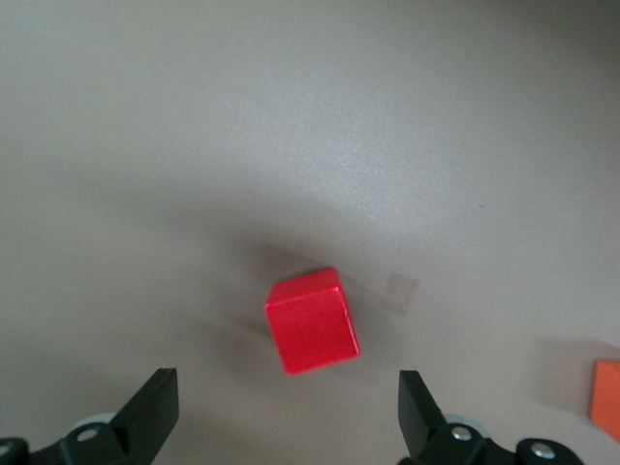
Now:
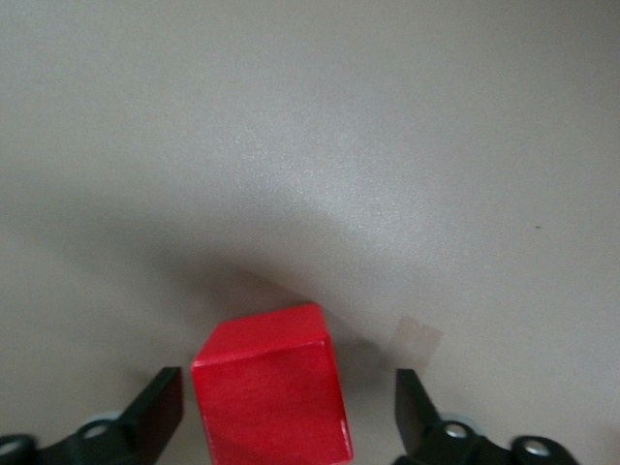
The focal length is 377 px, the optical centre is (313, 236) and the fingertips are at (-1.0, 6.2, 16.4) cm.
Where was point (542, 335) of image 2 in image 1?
[489, 279]
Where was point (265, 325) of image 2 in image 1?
[302, 280]
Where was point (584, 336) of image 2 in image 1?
[519, 279]
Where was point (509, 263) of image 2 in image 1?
[463, 232]
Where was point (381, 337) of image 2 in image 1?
[378, 287]
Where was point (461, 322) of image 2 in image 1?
[432, 273]
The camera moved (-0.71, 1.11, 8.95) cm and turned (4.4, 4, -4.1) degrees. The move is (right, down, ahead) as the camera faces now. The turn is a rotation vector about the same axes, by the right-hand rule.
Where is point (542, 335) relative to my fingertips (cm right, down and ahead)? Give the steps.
Same point in image 1: (489, 279)
Lens distortion: small
Corrected for the turn = (489, 279) rotated by (-4.4, -4, 4.1) degrees = (455, 318)
Disparity in x = 455 - 542 = -87 px
Pixels from centre = 455 - 313 = 142 px
Depth = (focal length × move right - pixels from centre × move ahead) / disparity = (377 × (-0.71) - 142 × 8.95) / (-87) = (-267.67 - 1270.9) / (-87) = -1538.57 / (-87) = 17.7 cm
Right of the camera ≈ 10.9 cm
Down from the camera ≈ 4.7 cm
From the fingertips = (right, down, depth) - fingertips = (10.9, 4.7, 17.7) - (-1.0, 6.2, 16.4) = (11.9, -1.5, 1.3) cm
Between the fingers? no
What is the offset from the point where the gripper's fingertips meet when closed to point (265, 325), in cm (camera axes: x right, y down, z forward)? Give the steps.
Same point in image 1: (302, 280)
Lens distortion: small, but the shift is too small to rely on once the turn is undone
Depth ≈ 14.7 cm
Right of the camera = (x - centre x) × depth / focal length = (265 - 313) × 14.7 / 377 = -1.9 cm
Down from the camera = (y - centre y) × depth / focal length = (325 - 236) × 14.7 / 377 = 3.5 cm
From the fingertips = (right, down, depth) - fingertips = (-1.9, 3.5, 14.7) - (-1.0, 6.2, 16.4) = (-0.9, -2.7, -1.7) cm
Between the fingers? no
